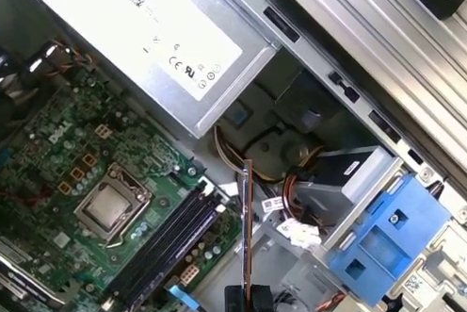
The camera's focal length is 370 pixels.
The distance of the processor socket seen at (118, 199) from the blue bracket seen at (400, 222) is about 25.4 cm.
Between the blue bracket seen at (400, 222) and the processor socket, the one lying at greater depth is the processor socket.
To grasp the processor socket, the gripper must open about 6.7 cm.
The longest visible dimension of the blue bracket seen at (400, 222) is 8.1 cm.
